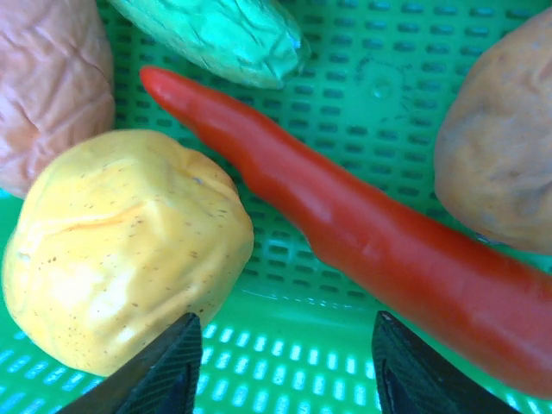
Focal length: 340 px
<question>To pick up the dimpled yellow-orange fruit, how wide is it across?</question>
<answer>approx. 6.2 centimetres</answer>
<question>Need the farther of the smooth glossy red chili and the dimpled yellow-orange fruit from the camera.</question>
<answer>the smooth glossy red chili</answer>
